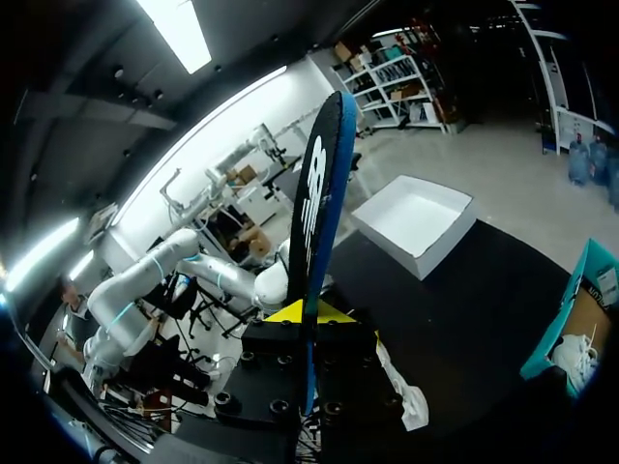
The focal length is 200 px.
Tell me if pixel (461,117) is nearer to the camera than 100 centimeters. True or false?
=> False.
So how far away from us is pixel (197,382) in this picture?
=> ~138 centimeters.
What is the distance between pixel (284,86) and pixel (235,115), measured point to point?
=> ~130 centimeters.
